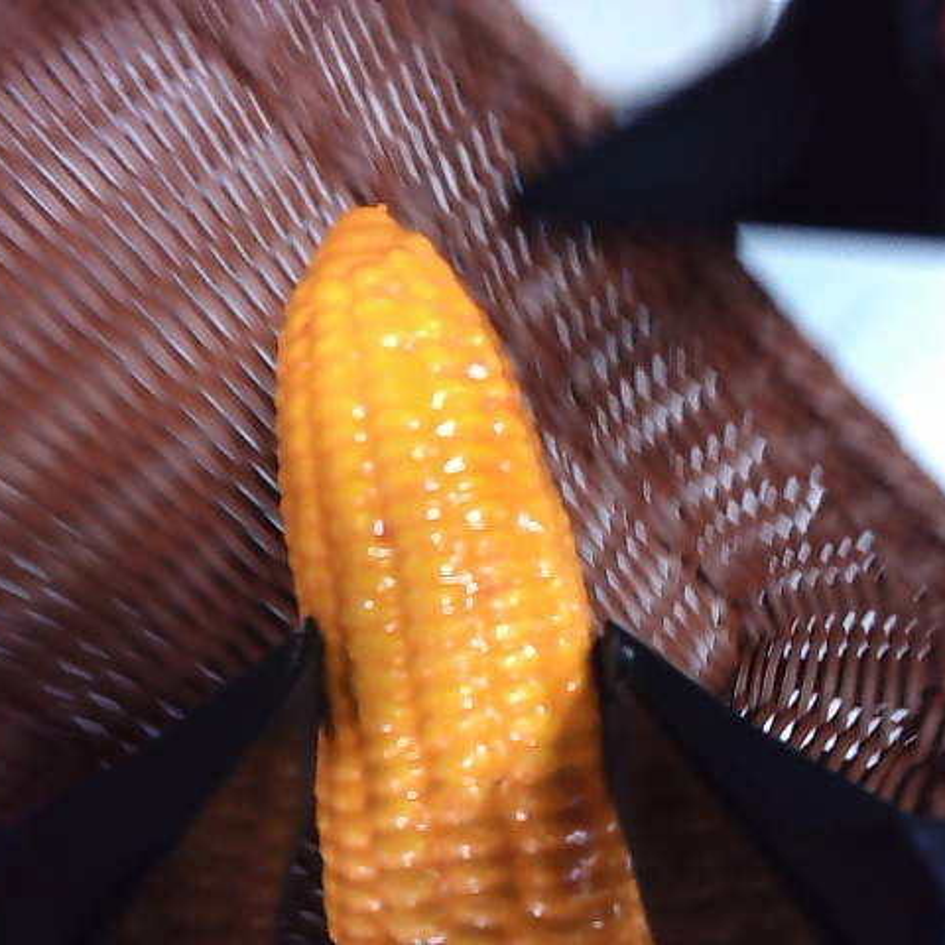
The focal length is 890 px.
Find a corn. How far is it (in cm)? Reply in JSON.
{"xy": [467, 808], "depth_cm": 12.2}
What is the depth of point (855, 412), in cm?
20.8
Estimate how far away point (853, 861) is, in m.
0.08
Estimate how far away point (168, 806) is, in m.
0.09
